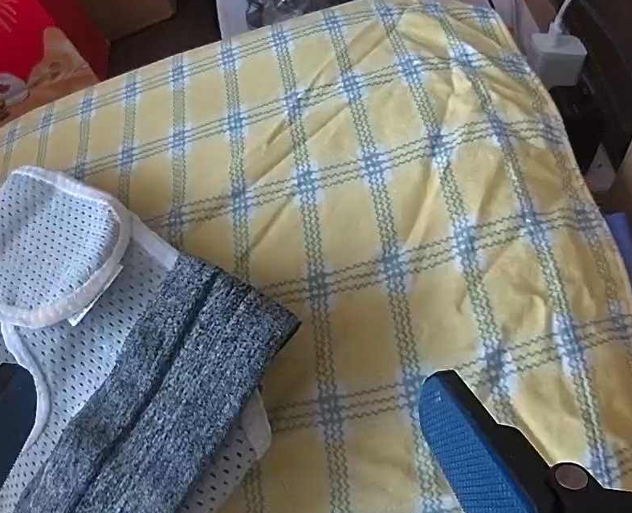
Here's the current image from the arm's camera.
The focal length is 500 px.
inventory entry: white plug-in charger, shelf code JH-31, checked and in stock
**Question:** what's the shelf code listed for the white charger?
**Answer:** the shelf code for the white charger is JH-31.

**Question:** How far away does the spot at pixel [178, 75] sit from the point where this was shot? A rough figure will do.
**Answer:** roughly 0.25 meters

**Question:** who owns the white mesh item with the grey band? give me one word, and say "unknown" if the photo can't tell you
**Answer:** unknown

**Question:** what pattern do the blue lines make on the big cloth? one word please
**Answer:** plaid

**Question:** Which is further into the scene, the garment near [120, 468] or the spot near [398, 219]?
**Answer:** the spot near [398, 219]

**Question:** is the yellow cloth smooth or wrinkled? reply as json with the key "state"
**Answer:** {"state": "wrinkled"}

